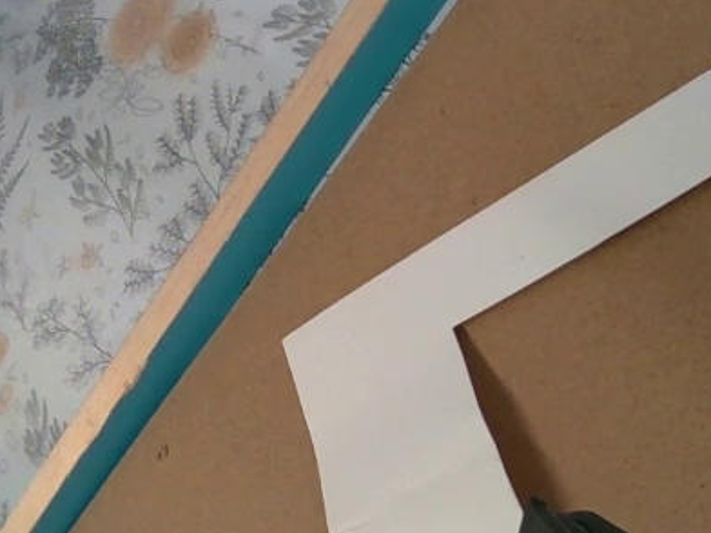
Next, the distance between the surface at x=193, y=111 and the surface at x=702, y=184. 184 millimeters
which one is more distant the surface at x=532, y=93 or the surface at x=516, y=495 the surface at x=532, y=93
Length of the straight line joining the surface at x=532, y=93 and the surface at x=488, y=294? 55 millimeters
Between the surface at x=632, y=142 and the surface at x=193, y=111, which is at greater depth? the surface at x=193, y=111
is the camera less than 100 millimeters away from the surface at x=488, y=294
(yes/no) no
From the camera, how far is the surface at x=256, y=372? 240 millimeters
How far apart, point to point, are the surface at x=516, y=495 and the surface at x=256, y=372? 87 millimeters
